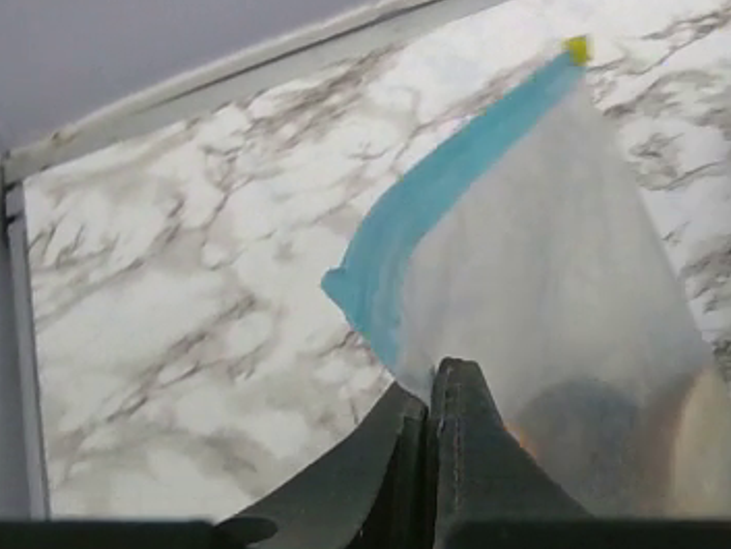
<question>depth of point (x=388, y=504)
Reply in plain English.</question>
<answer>From the viewpoint of this photo, point (x=388, y=504) is 85mm away.</answer>
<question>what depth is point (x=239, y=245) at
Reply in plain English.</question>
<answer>The distance from the camera to point (x=239, y=245) is 589mm.</answer>
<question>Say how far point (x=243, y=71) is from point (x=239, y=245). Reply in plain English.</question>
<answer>Straight-line distance, point (x=243, y=71) to point (x=239, y=245): 149mm.</answer>
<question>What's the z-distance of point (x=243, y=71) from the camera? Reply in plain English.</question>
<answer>The estimated depth of point (x=243, y=71) from the camera is 648mm.</answer>
